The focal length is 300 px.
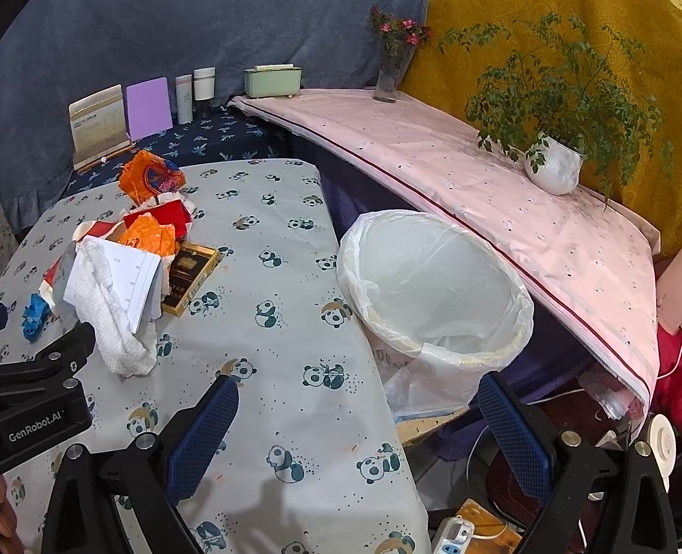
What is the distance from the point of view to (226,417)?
95mm

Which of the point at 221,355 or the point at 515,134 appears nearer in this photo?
the point at 221,355

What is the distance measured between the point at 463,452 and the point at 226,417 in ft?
3.110

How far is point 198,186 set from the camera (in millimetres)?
469

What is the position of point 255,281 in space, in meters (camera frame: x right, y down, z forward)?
(-0.095, 0.004, 0.321)

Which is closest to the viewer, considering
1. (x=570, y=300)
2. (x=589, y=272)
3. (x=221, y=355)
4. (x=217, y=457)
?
(x=217, y=457)

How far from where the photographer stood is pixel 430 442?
0.864m

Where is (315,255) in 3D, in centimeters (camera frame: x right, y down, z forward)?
(-3.1, -2.6, 36.0)

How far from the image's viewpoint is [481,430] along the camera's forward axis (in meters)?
0.664

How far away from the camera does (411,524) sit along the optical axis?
16.1 centimetres

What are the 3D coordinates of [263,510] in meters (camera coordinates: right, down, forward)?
(-0.060, 0.168, 0.161)

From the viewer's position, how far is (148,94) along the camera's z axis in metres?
0.741

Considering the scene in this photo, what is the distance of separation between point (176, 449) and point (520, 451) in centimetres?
9.9

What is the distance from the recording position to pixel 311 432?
21.2cm

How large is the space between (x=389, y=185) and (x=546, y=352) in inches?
18.57

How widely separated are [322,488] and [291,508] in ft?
0.096

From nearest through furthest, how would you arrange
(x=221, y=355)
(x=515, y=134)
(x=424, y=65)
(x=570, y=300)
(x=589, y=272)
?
(x=221, y=355) < (x=570, y=300) < (x=589, y=272) < (x=515, y=134) < (x=424, y=65)

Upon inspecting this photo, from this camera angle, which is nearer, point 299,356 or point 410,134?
point 299,356

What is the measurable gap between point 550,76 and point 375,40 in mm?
859

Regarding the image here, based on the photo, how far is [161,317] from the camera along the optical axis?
273mm

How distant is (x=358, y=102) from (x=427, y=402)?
103.1 cm

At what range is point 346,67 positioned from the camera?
3.531ft

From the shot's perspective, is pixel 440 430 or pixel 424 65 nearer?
pixel 440 430
